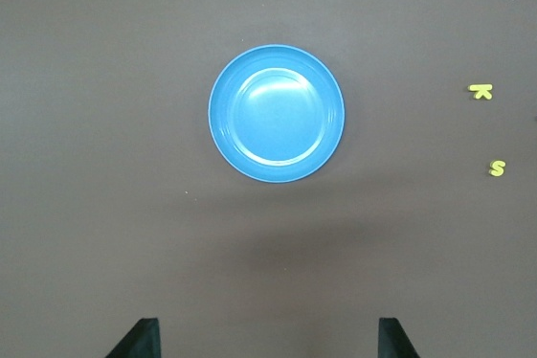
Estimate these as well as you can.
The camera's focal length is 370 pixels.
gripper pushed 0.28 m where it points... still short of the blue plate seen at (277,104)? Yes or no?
yes
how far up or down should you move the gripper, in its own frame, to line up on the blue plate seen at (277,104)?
up 0.148 m
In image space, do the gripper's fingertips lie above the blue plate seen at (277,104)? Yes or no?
no
